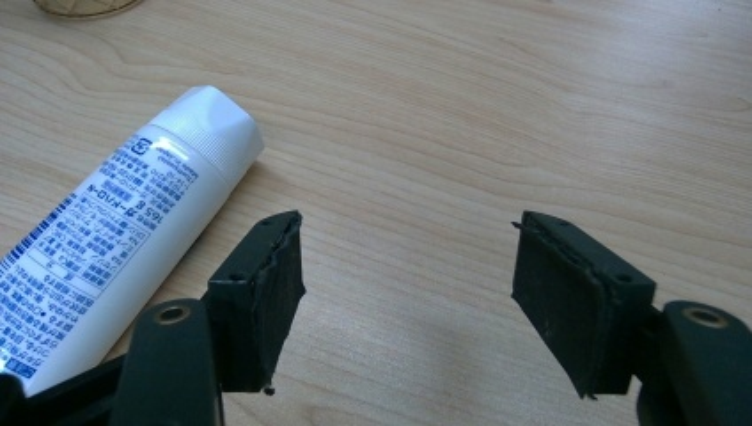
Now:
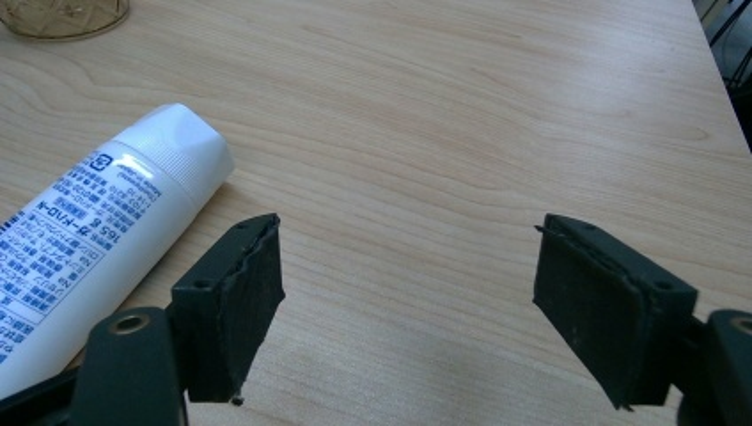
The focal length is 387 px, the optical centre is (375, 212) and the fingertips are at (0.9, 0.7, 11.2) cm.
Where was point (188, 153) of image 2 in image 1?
[221, 135]
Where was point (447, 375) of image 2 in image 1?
[471, 348]
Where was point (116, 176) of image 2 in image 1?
[156, 160]
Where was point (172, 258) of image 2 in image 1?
[209, 235]
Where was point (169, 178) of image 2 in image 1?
[204, 160]
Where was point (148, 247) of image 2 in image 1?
[187, 226]
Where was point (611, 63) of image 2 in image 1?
[649, 27]
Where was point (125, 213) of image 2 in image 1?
[166, 195]
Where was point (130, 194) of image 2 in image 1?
[170, 177]
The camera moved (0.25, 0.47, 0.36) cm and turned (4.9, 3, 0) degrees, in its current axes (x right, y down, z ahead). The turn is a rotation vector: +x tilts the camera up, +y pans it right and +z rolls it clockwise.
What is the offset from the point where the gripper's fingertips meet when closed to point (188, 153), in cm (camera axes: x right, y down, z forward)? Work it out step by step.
In image 1: (221, 135)
Lens distortion: small
Corrected for the turn = (221, 135) rotated by (-4.9, -3, 0) degrees = (199, 168)
Shift in y = 168 - 153 = 15 px
Pixels from centre = 168 - 212 = -44 px
Depth = (focal length · move down - pixels from centre · move ahead) / shift = (387 · 0.47 - (-44) · 0.36) / 15 = (181.89 - (-15.84)) / 15 = 197.73 / 15 = 13.2 cm
Right of the camera = (x - centre x) · depth / focal length = (188 - 375) · 13.2 / 387 = -6.4 cm
Down from the camera = (y - centre y) · depth / focal length = (153 - 212) · 13.2 / 387 = -2.0 cm
From the fingertips = (right, down, depth) - fingertips = (-6.4, -2.0, 13.2) - (0.9, 0.7, 11.2) = (-7.3, -2.7, 2.0) cm
Between the fingers? no
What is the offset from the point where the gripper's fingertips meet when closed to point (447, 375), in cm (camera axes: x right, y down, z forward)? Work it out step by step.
In image 1: (471, 348)
Lens distortion: small
Corrected for the turn = (471, 348) rotated by (-4.9, -3, 0) degrees = (453, 385)
Shift in y = 385 - 375 = 10 px
Pixels from centre = 385 - 212 = 173 px
Depth = (focal length · move down - pixels from centre · move ahead) / shift = (387 · 0.47 - 173 · 0.36) / 10 = (181.89 - 62.28) / 10 = 119.61 / 10 = 12.0 cm
Right of the camera = (x - centre x) · depth / focal length = (447 - 375) · 12.0 / 387 = 2.2 cm
Down from the camera = (y - centre y) · depth / focal length = (375 - 212) · 12.0 / 387 = 5.1 cm
From the fingertips = (right, down, depth) - fingertips = (2.2, 5.1, 12.0) - (0.9, 0.7, 11.2) = (1.3, 4.4, 0.8) cm
Between the fingers? no
